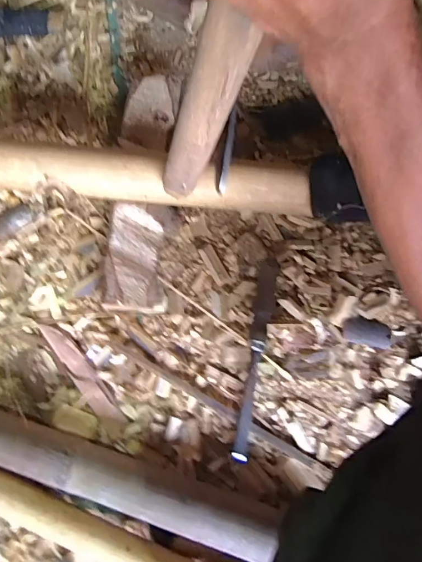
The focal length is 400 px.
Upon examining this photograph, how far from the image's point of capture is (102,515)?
0.53 metres

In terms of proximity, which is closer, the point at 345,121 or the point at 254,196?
the point at 345,121

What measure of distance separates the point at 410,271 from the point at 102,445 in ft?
1.40

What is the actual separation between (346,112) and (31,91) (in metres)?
0.50

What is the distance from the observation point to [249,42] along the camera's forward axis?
25.3cm

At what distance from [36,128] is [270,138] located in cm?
34.7

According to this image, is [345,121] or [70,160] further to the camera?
[70,160]

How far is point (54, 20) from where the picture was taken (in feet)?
1.71

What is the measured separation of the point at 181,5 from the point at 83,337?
0.49 metres

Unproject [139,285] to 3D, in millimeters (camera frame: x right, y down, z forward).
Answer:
(-93, 1, 502)

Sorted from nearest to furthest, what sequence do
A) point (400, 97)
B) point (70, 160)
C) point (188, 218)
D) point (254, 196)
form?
point (400, 97) < point (70, 160) < point (254, 196) < point (188, 218)

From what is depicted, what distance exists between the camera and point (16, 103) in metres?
0.54

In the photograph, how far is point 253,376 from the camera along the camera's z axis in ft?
1.89

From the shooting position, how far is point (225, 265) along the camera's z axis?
571 millimetres

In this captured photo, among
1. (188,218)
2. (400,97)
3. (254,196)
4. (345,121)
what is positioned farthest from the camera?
(188,218)

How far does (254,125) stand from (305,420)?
0.40 metres

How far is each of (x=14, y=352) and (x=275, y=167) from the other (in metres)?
0.42

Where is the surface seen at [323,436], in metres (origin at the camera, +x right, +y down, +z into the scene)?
(0.131, 0.184, 0.583)

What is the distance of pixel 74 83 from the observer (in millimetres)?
547

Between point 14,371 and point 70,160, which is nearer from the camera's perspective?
point 70,160

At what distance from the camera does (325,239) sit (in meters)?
0.59

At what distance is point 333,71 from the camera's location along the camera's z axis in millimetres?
214

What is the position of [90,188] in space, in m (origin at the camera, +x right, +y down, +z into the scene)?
(-0.148, -0.116, 0.463)
